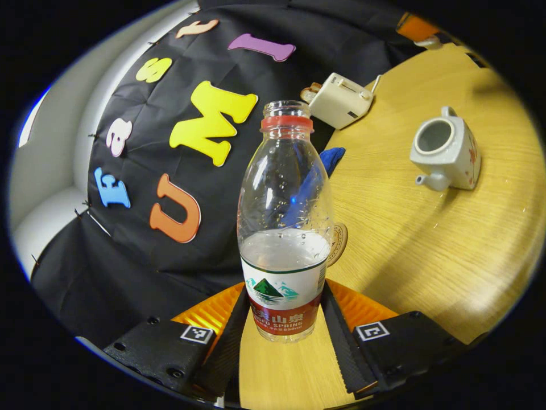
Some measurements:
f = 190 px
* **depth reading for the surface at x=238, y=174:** 0.627 metres.
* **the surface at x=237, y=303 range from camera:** 0.105 metres.
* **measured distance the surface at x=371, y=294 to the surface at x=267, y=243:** 0.179 metres.
